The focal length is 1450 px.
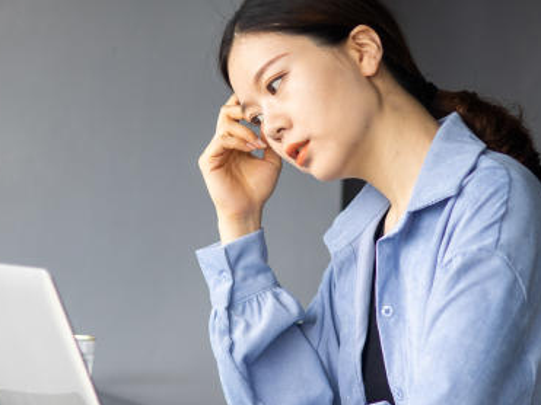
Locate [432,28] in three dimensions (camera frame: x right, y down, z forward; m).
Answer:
(0.37, -0.40, 3.29)

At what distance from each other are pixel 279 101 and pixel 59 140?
82 centimetres

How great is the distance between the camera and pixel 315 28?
188cm

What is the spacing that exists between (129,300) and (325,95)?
903 mm

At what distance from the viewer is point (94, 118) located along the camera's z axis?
103 inches

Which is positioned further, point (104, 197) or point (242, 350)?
point (104, 197)

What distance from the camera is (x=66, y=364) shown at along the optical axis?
1374 millimetres

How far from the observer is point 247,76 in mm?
1882

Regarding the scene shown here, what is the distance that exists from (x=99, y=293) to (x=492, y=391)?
1.21 meters

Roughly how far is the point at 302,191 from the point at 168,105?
0.32 metres

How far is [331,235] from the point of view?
2069mm

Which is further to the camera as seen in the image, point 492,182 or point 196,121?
point 196,121

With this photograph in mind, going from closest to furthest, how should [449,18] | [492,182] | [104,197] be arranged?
[492,182]
[104,197]
[449,18]

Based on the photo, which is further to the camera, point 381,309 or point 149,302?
point 149,302

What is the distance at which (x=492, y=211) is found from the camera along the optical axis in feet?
5.45

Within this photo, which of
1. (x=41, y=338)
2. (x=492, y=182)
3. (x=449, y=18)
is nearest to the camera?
(x=41, y=338)

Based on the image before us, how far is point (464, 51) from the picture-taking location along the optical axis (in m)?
3.33

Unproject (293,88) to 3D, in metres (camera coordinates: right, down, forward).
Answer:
(0.03, -0.15, 1.86)

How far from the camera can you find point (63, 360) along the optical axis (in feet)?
4.52

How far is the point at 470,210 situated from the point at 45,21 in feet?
3.77

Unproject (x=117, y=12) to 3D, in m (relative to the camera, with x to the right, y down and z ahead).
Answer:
(-0.28, -0.35, 2.64)

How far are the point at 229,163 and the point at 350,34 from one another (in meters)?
0.33

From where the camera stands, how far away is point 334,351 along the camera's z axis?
2.02 meters
